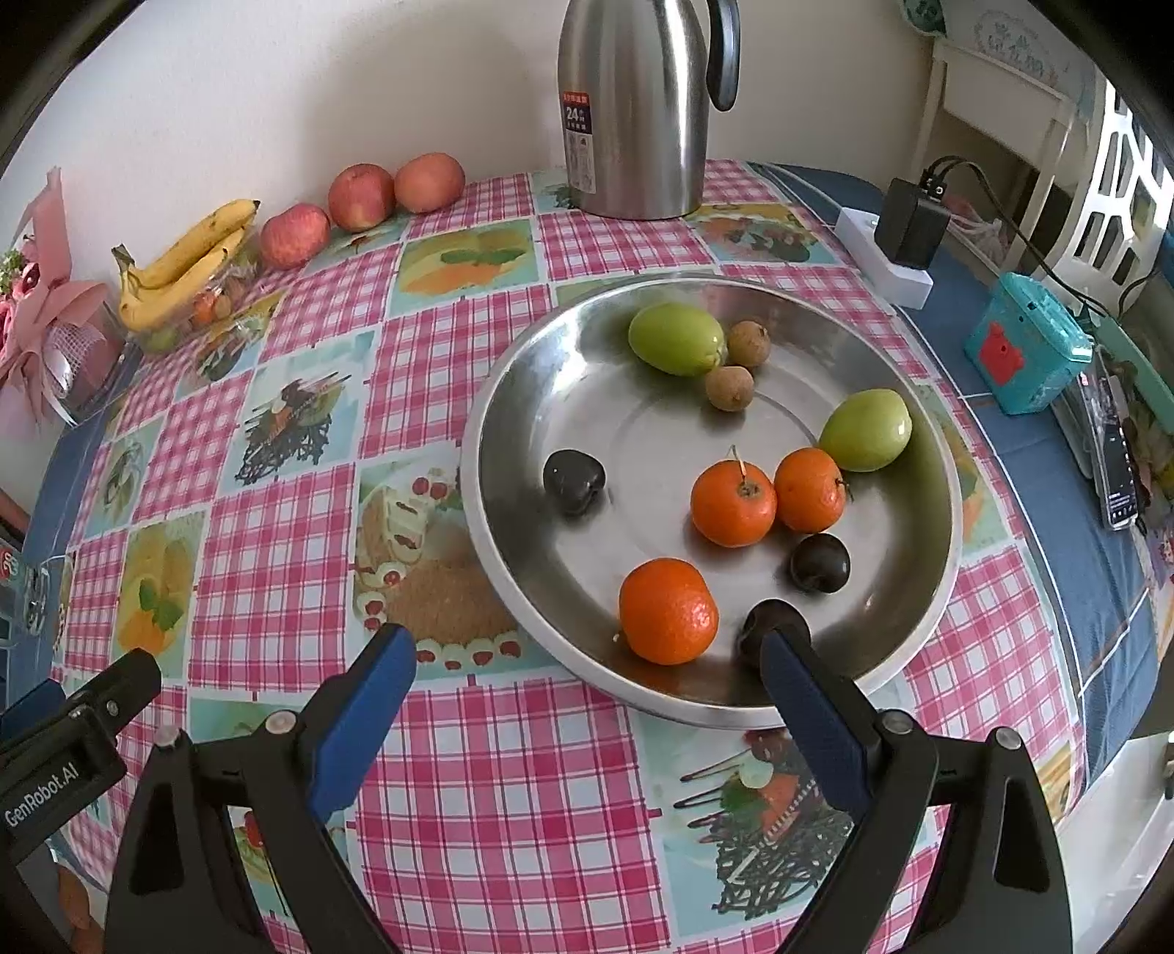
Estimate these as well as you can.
| gripper opening for the orange near <666, 604> (m) | 0.032 |
| nearer to lens (the black adapter near <915, 220> / the orange near <666, 604>) | orange |
| d(the orange near <666, 604>, the black adapter near <915, 220>) (m) | 0.319 |
